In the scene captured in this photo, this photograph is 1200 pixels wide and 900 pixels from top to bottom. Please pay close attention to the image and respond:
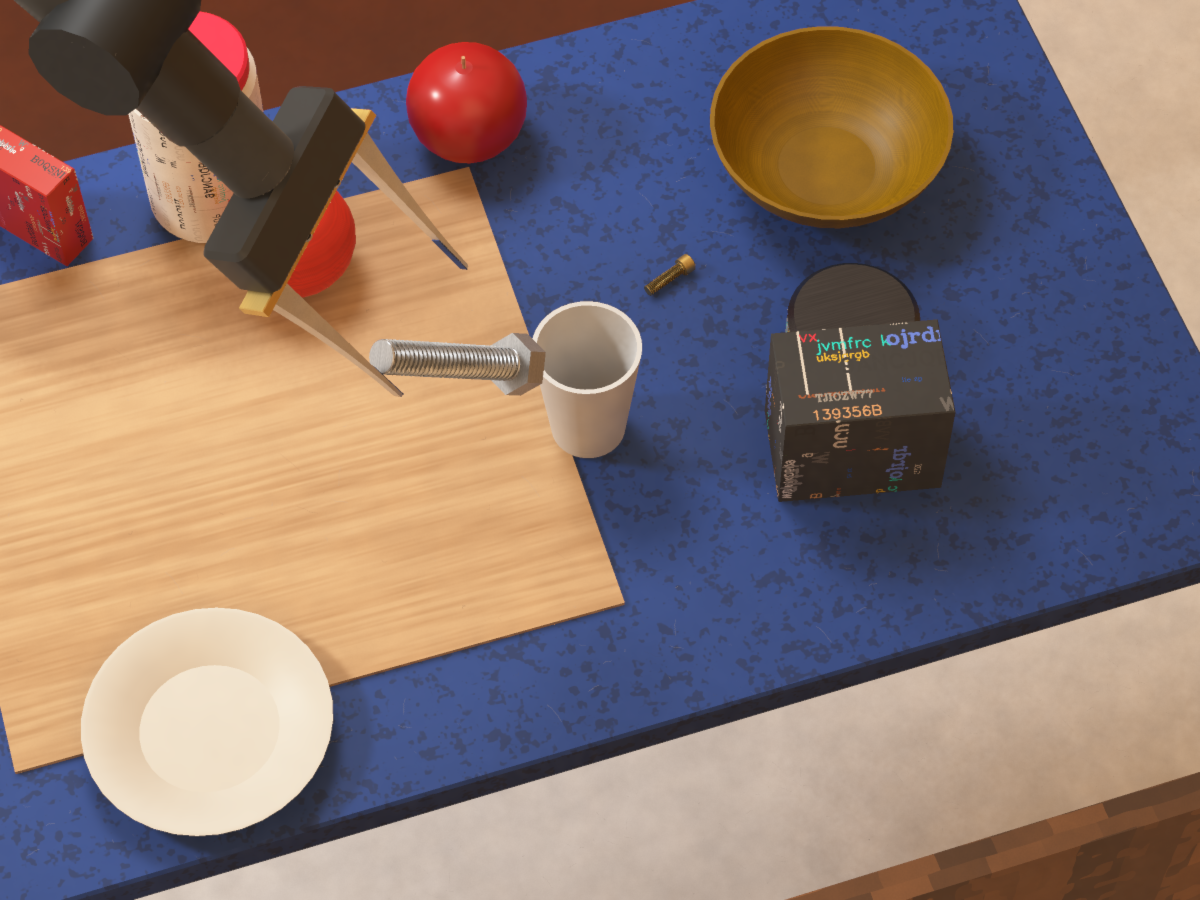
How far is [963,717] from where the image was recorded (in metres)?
2.719

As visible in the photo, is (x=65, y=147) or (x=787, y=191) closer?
(x=787, y=191)

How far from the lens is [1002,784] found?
268.2 centimetres

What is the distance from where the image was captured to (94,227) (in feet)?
6.185

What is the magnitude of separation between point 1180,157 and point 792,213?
1.348 metres

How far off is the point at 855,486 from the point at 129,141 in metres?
0.919

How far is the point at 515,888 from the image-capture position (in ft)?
8.631

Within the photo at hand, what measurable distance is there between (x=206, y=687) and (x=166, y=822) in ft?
0.310

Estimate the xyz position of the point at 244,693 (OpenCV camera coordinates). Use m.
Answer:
(-0.213, 0.146, 1.698)

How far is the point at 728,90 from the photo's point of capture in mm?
1886

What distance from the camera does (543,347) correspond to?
1.740 metres

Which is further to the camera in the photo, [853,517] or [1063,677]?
[1063,677]

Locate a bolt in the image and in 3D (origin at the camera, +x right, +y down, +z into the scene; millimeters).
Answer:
[671,274], at (47, -115, 1852)

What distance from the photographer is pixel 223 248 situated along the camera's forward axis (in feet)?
4.746

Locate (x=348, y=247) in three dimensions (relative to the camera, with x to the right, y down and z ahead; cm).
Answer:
(-16.1, -13.0, 181.8)

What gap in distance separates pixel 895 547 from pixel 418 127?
0.424m

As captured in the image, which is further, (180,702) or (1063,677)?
(1063,677)

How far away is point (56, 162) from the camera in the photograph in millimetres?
1816
